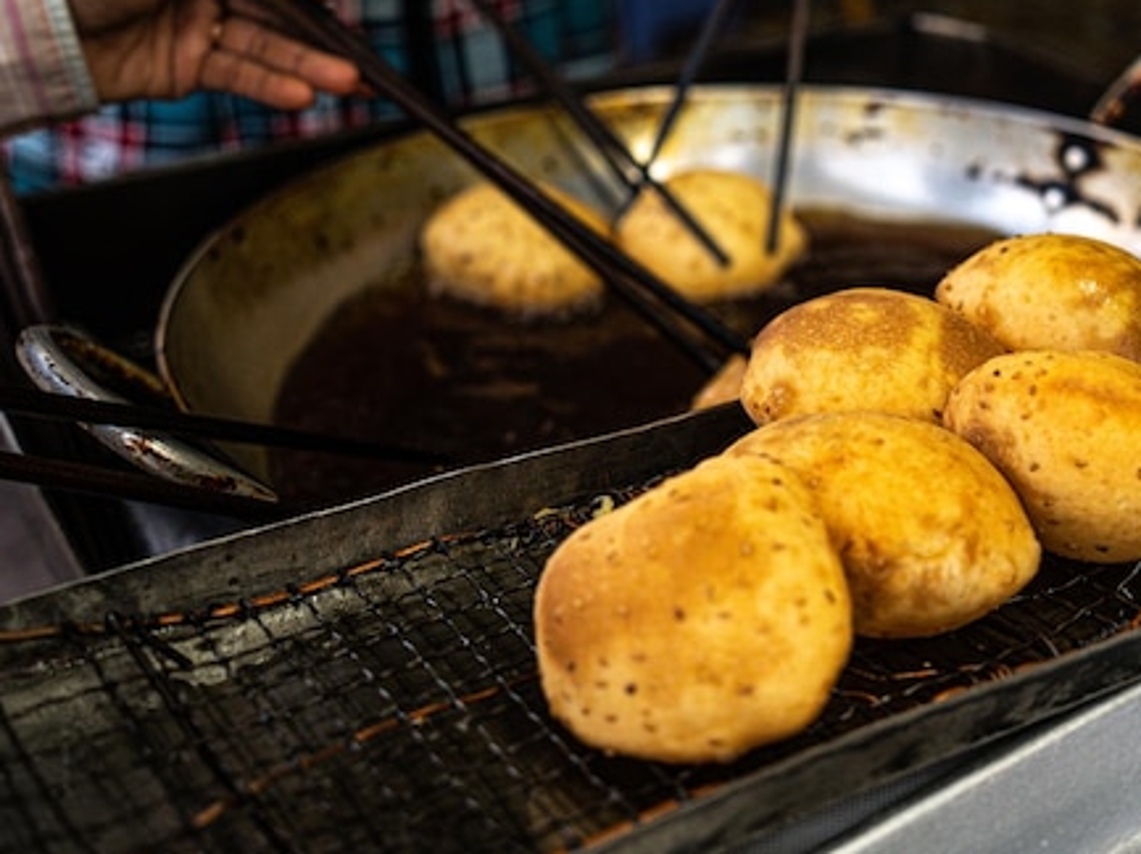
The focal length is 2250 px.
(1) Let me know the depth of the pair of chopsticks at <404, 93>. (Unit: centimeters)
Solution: 98.1
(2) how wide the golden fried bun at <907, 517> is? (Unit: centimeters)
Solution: 9.3
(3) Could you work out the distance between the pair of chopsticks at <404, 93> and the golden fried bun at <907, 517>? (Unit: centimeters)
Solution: 36.4
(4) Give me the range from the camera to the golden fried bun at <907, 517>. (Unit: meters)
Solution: 0.727
